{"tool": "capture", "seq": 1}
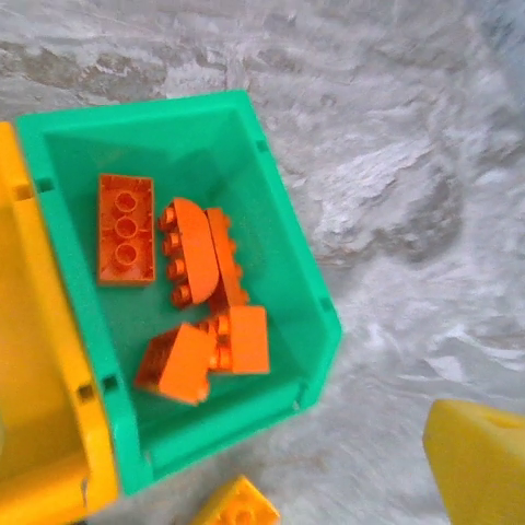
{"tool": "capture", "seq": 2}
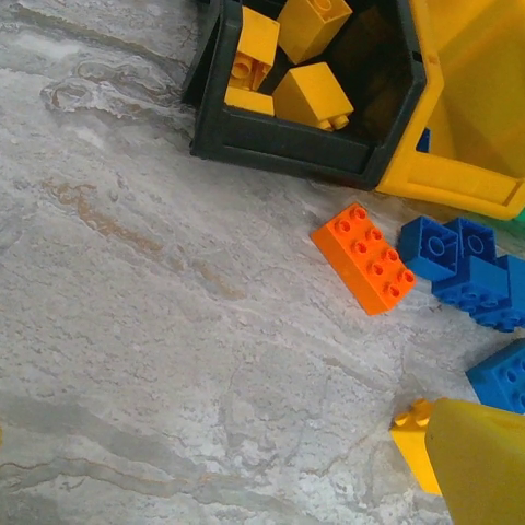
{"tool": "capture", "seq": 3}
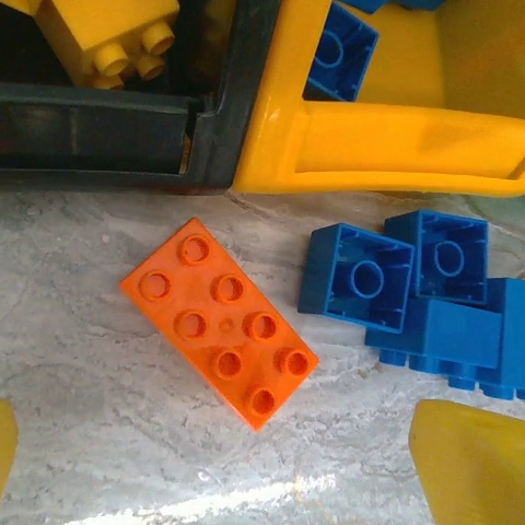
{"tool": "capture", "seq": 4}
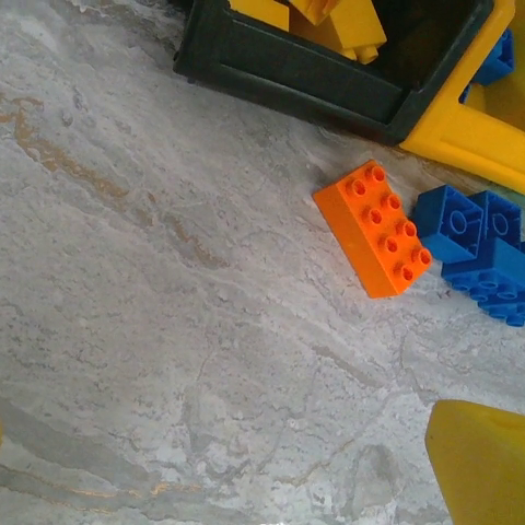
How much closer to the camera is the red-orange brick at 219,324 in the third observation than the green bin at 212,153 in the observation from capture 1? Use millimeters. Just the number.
133
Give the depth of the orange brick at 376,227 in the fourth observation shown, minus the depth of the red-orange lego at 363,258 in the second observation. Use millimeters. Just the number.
-47
